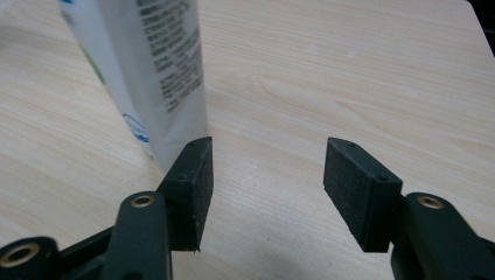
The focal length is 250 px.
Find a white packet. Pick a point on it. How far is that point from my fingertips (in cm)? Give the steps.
Where the fingertips would meet: pixel (267, 154), depth ≈ 11.2 cm
White packet: pixel (137, 35), depth ≈ 8.8 cm
Ahead = object depth − fingertip depth = 8.8 − 11.2 = -2.4 cm
Right of the fingertips ≈ -4.7 cm
Down from the fingertips ≈ -4.3 cm
Distance = √(ahead² + right² + down²) = √((-2.4)² + (-4.7)² + (-4.3)²) = 6.8 cm
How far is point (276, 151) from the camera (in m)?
0.176
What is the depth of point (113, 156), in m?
0.167
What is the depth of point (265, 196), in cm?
15.3
